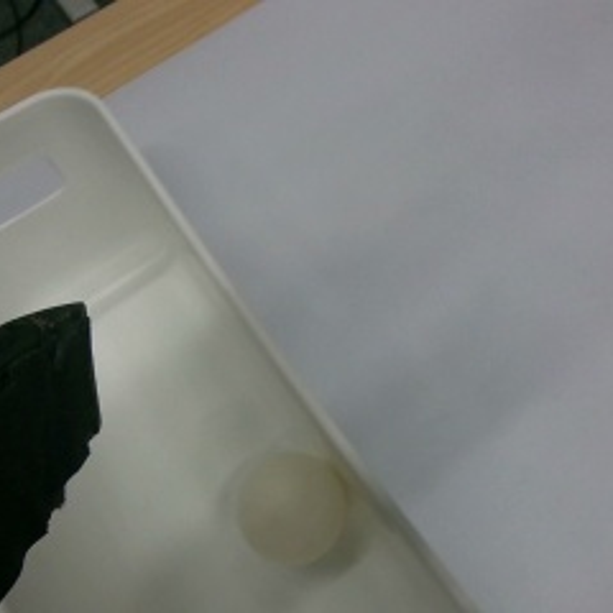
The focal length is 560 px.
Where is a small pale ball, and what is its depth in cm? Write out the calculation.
Pixel: (287, 507)
Opposite edges: (236, 509), (348, 509)
Size in the image = 348 - 236 = 112 px
Physical size: about 4.2 cm
Depth = focal length * physical size / size in the image = 560 * 4.2 / 112 = 21.0 cm
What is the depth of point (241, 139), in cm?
30.5
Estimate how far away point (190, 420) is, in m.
0.246
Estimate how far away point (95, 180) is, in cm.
23.7
